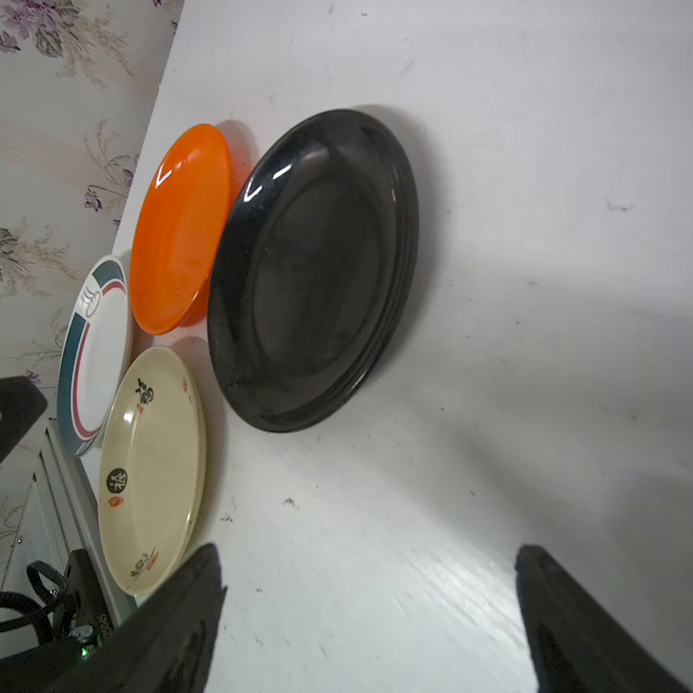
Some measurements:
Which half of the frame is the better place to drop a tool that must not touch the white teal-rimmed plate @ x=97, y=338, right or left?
Right

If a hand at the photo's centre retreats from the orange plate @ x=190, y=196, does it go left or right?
Right

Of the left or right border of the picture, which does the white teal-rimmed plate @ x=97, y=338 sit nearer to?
Left

